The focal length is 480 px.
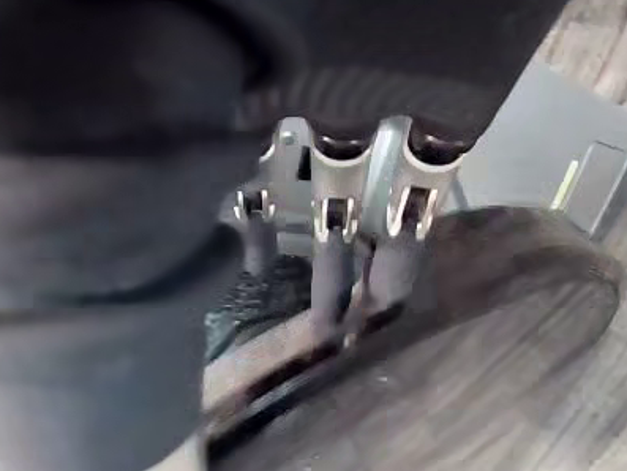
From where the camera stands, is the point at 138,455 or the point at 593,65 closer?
the point at 138,455

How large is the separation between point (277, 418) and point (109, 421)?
119 millimetres

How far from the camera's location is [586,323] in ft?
1.12

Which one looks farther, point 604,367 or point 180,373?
point 604,367

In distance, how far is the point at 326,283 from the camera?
0.561 feet

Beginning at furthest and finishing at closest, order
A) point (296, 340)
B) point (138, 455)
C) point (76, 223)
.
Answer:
point (296, 340) → point (138, 455) → point (76, 223)

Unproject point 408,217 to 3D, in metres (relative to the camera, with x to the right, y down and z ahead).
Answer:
(0.031, -0.005, 0.156)

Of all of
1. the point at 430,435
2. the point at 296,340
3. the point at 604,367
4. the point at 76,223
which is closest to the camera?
the point at 76,223

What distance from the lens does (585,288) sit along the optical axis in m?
0.29

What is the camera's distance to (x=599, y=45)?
528 millimetres

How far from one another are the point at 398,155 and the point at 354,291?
2.25 inches

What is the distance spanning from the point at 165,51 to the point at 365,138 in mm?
78

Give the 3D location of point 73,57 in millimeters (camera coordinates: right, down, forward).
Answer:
(-20, -14, 42)

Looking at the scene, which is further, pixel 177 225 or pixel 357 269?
pixel 357 269

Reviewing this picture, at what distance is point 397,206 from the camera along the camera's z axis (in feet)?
0.51

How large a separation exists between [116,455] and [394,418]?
0.654 ft

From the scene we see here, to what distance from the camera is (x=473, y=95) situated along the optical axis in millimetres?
82

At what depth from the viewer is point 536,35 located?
0.08 m

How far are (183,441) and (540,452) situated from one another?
0.63 metres

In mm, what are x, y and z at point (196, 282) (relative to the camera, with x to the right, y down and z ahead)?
(-16, 6, 64)

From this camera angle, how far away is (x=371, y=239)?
0.587 ft

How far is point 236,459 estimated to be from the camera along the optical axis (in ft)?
0.59

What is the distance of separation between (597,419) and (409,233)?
0.52 metres
